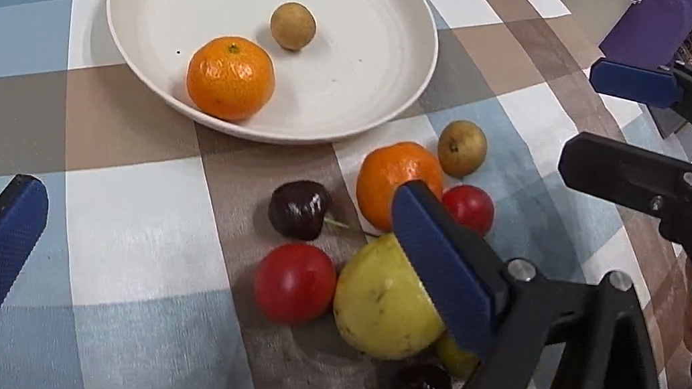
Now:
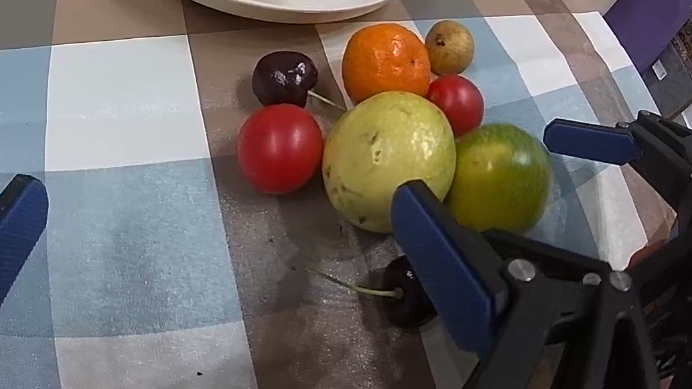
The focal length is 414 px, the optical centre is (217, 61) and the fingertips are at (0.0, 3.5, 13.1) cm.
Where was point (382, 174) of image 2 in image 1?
[384, 328]
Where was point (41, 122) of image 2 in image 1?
[62, 255]
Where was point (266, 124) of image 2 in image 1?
[282, 264]
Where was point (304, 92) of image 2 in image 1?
[319, 220]
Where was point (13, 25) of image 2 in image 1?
[24, 147]
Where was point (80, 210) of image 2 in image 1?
[108, 339]
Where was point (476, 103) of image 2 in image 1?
[486, 210]
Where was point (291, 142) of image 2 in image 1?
[305, 281]
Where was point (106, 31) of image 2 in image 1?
[119, 155]
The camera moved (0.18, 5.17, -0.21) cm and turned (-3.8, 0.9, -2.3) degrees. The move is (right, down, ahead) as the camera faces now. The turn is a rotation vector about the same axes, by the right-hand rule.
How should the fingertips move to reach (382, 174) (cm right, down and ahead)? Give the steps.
Same point in image 1: (384, 328)
Lens distortion: too large to triangulate
Estimated depth ≈ 13.3 cm
Right of the camera ≈ 5.8 cm
Down from the camera ≈ 4.0 cm
From the fingertips = (right, down, depth) - fingertips = (5.8, 4.0, 13.3) - (0.0, 3.5, 13.1) = (5.8, 0.5, 0.2) cm
Between the fingers? no
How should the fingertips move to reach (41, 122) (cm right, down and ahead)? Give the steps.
Same point in image 1: (62, 255)
Lens distortion: too large to triangulate
Estimated depth ≈ 18.4 cm
Right of the camera ≈ -8.5 cm
Down from the camera ≈ 2.9 cm
From the fingertips = (right, down, depth) - fingertips = (-8.5, 2.9, 18.4) - (0.0, 3.5, 13.1) = (-8.5, -0.6, 5.3) cm
Between the fingers? no
